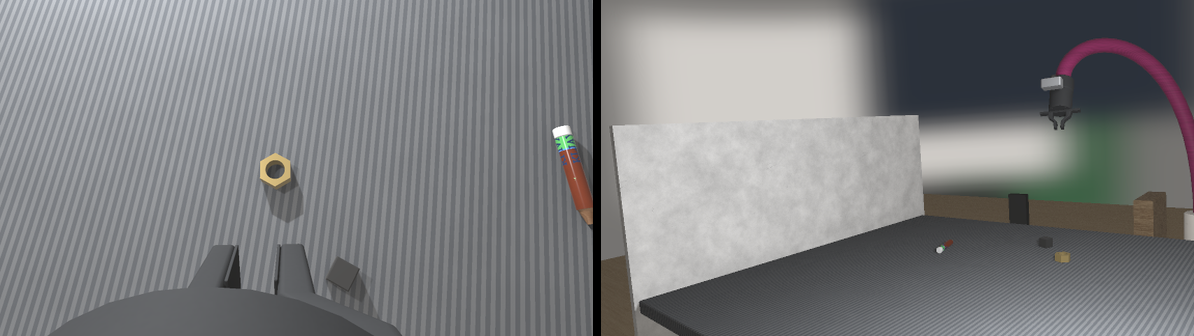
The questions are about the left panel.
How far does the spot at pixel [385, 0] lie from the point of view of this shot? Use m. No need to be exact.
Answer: 0.48 m
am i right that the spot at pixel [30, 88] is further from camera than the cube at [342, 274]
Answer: yes
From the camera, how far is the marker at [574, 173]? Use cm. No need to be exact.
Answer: 40 cm
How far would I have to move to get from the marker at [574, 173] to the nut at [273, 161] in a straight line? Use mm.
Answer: 315 mm
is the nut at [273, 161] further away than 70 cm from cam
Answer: no
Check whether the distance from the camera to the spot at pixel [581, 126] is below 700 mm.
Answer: yes
